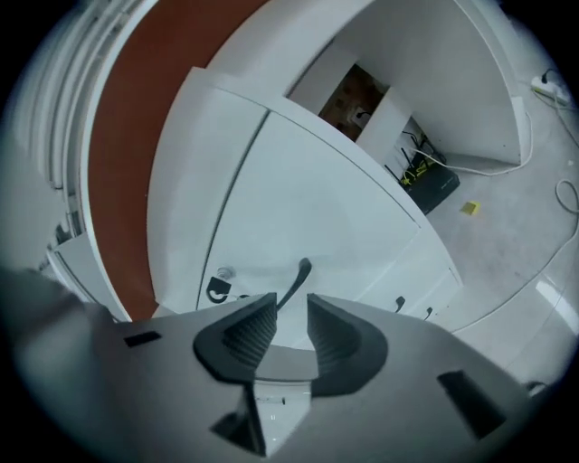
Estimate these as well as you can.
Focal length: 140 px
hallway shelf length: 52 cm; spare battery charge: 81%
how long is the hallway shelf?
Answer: the hallway shelf is 52 cm long.
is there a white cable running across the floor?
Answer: yes, there is
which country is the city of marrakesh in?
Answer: marrakesh is in morocco.
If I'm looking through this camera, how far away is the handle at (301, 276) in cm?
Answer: Estimated at 13.2 centimeters.
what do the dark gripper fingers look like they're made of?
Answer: they look like they're made of black plastic or rubber.
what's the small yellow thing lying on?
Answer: the grey floor
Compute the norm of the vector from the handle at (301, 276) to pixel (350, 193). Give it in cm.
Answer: Looks like 9.0 centimeters.
